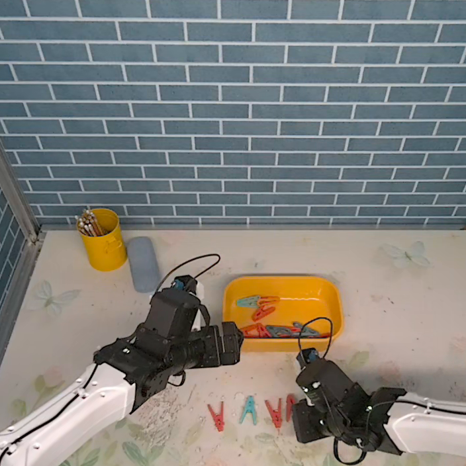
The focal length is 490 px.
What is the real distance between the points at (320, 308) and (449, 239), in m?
0.416
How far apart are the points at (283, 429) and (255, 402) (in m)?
0.076
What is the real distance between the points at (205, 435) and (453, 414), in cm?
48.2
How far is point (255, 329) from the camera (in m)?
1.032
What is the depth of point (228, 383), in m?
0.965
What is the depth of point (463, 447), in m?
0.546
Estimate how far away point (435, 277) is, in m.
1.144
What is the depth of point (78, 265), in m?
1.158
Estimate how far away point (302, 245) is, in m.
1.215
